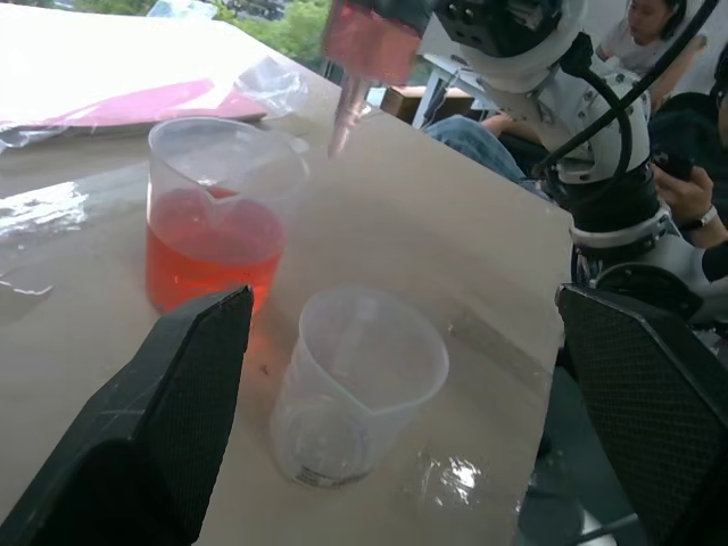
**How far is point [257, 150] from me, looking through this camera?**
29.8 centimetres.

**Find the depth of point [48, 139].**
About 36.3 centimetres from the camera.

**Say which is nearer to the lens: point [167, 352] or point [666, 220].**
Looks like point [167, 352].

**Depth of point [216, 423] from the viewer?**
Roughly 7.6 centimetres from the viewpoint.

